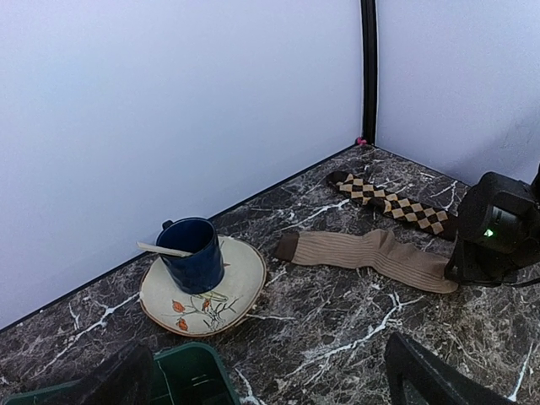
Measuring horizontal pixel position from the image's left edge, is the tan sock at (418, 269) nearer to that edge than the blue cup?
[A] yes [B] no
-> [B] no
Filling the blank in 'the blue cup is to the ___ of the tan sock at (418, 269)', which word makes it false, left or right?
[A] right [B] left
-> [A] right
